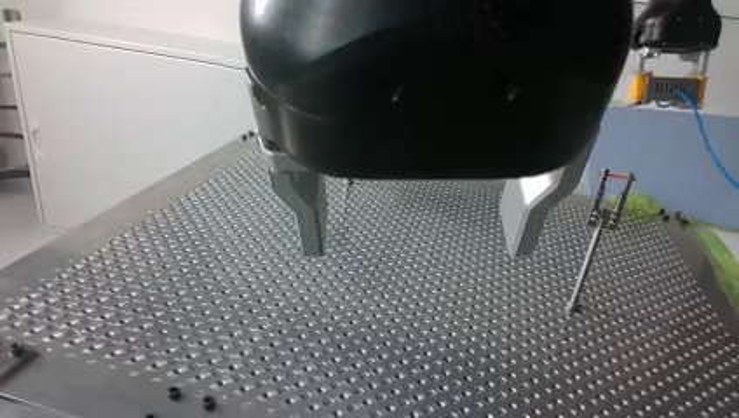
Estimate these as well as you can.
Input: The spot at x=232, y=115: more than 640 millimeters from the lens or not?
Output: Yes.
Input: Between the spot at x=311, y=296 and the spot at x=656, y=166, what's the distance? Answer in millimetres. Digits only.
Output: 881
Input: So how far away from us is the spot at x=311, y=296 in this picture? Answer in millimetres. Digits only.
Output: 567
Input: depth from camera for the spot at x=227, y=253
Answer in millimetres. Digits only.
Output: 628
